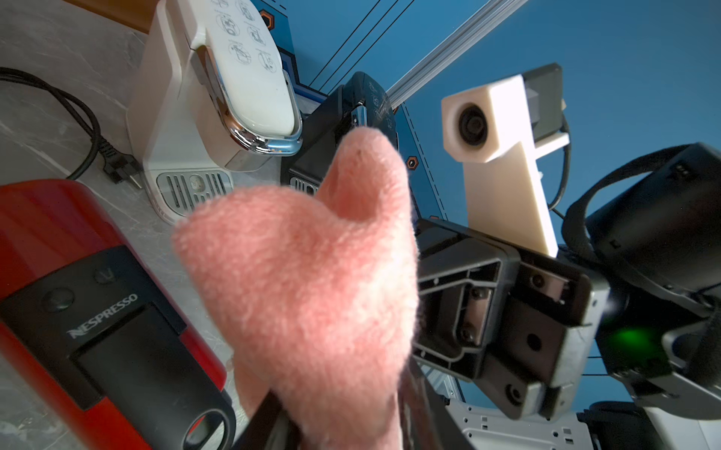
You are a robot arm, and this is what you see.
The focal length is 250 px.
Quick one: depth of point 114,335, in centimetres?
14.9
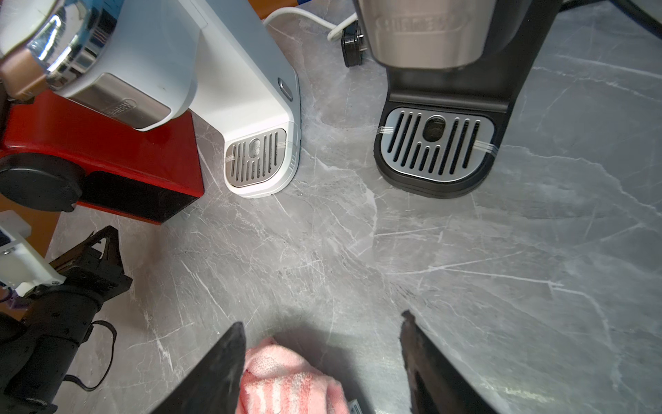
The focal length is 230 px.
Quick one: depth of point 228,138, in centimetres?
35.5
